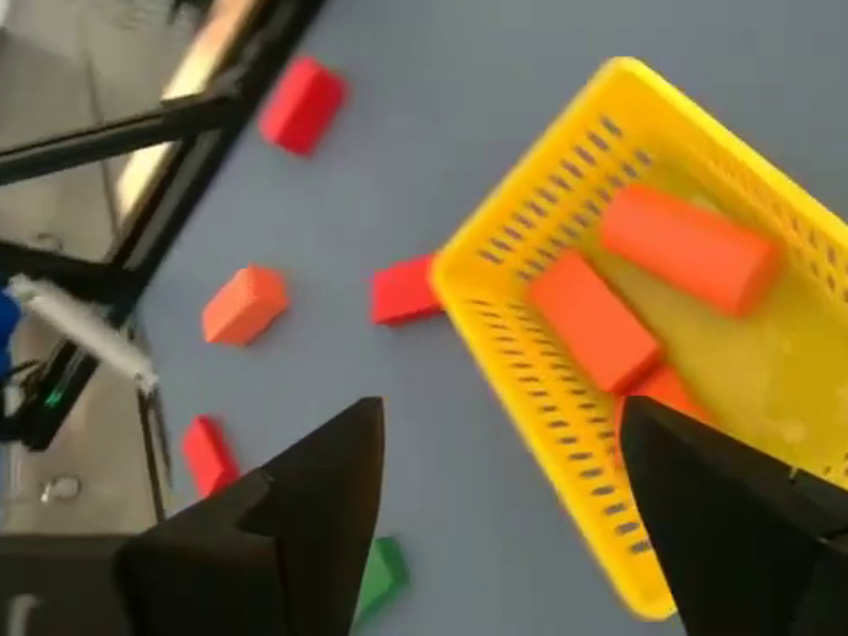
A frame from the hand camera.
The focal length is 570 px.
### Which way, rightward or leftward in the camera's view, must the green block @ 384,576 be slid to knock into the orange-red block @ 615,352?
rightward

### In the camera image, which one lacks the other on its left side: the red block @ 306,103 or the orange-red block @ 615,352?
the red block

